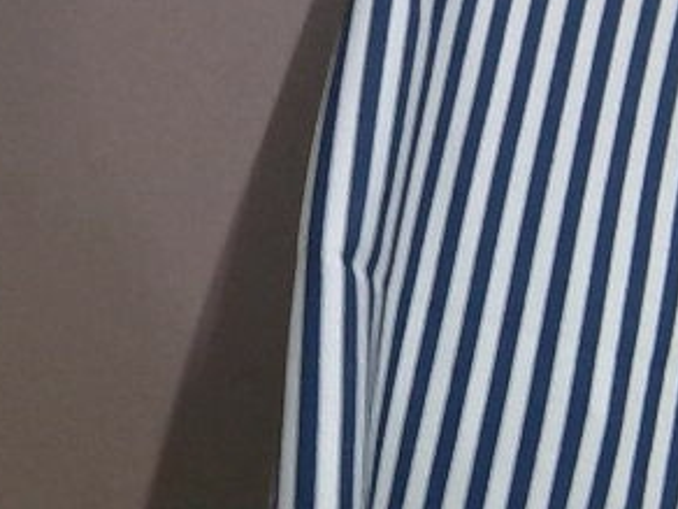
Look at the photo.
(1) How far does the camera sit from the surface at [509, 280]?
Solution: 18.9 cm
(2) So how far away from us is the shirt at [644, 312] in this picture?
Solution: 19.6 cm
(3) How much distance lies between the surface at [101, 145] and the shirt at [644, 312], point to point?
Solution: 10.0 cm
(4) Work out how far the surface at [101, 145] is from the camera's viewpoint.
Solution: 18.6 cm
(5) What's the as-the-crow-flies distance from the surface at [484, 421] to the surface at [639, 124]?
Solution: 5.9 cm
(6) Camera-to-surface at [214, 219] range?
Solution: 18.8 cm
(7) I need to know if the surface at [135, 354] is closer than 40 cm to the camera.
Solution: yes
(8) Would you say the surface at [484, 421] sits under 40 cm away from the camera?
Solution: yes
